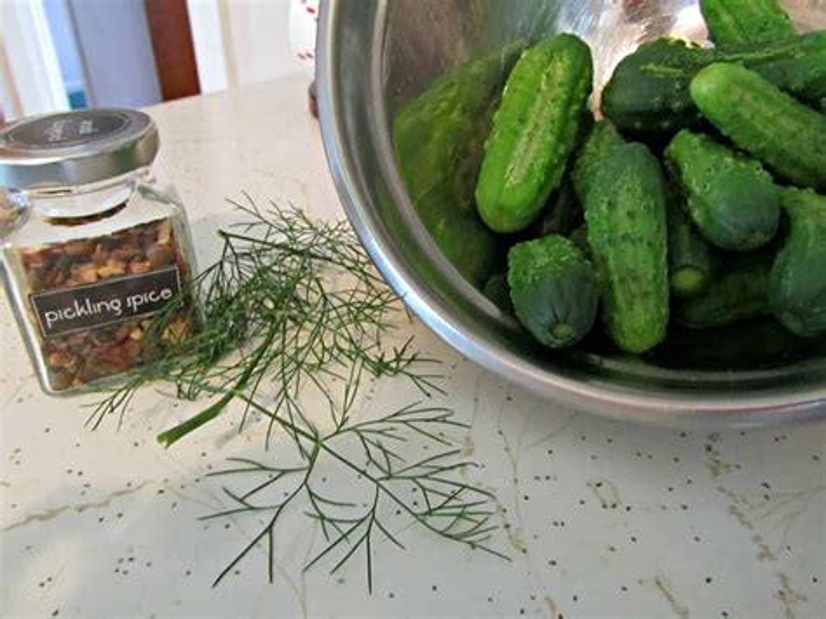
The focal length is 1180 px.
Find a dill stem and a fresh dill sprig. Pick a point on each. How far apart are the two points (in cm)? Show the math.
Dill stem: at (218, 403), depth ≈ 35.9 cm
Fresh dill sprig: at (295, 354), depth ≈ 38.1 cm
Difference in the image plane ≈ 2.5 cm
Depth difference = 38.1 - 35.9 = 2.2 cm
Distance = sqrt(difference in the image plane^2 + depth difference^2) = sqrt(2.5^2 + 2.2^2) = 3.3 cm
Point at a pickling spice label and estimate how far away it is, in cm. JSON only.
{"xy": [105, 302], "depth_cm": 36.5}
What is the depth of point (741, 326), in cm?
37.5
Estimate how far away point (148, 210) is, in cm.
37.1
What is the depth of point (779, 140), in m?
0.367
